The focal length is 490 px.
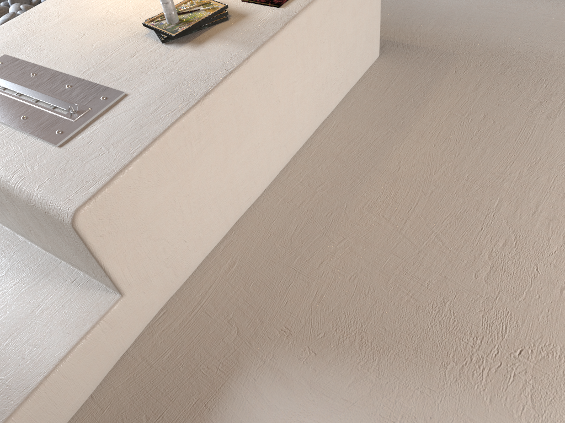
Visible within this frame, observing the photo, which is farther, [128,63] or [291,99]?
[291,99]

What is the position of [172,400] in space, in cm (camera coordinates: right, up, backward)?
(-34, -59, -152)

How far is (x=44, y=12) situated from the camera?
2227 millimetres

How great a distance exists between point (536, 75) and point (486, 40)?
0.39 metres

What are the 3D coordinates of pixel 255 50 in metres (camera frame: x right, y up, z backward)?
(-0.09, 0.57, -1.73)

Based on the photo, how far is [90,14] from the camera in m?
2.14

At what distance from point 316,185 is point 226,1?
855mm

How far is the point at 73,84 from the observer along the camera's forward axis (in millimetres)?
1741

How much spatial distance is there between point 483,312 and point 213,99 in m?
1.12

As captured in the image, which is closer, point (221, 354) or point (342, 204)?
point (221, 354)

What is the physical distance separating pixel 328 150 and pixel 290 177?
0.23 meters

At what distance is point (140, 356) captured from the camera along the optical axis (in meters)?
1.64

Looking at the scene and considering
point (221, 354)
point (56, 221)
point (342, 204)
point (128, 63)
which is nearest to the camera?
point (56, 221)

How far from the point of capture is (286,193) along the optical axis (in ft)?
6.73

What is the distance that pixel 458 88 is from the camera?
7.75ft

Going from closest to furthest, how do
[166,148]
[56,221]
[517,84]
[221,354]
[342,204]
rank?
[56,221], [166,148], [221,354], [342,204], [517,84]

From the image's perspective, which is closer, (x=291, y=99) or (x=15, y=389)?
(x=15, y=389)

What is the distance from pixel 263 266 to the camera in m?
1.81

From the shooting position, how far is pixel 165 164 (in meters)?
1.52

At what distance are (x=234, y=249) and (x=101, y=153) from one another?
643 mm

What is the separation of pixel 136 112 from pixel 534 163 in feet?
5.06

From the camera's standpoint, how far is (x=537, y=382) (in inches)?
55.3

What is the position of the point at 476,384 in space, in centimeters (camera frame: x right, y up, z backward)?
(57, -51, -143)
